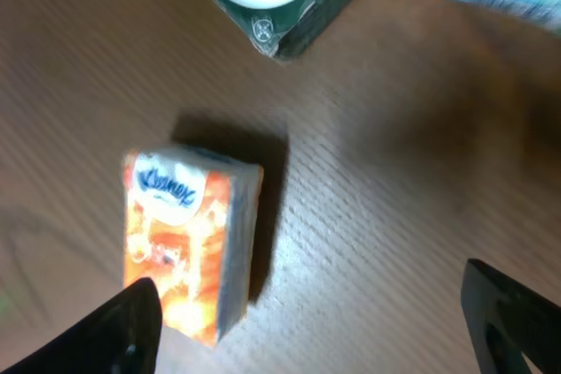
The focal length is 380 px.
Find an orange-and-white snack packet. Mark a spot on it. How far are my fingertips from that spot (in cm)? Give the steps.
Where the fingertips would meet: at (298, 302), depth ~ 9.5 cm
Orange-and-white snack packet: at (191, 188), depth ~ 13.9 cm
Forward = object depth - fingertip depth = 13.9 - 9.5 = 4.4 cm
Right of the fingertips ~ -4.0 cm
Down from the fingertips ~ -2.6 cm
Total distance = sqrt(forward**2 + right**2 + down**2) = sqrt(4.4**2 + (-4.0)**2 + (-2.6)**2) = 6.5 cm
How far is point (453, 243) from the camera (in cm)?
14.0
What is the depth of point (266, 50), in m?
0.12
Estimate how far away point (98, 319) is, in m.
0.07
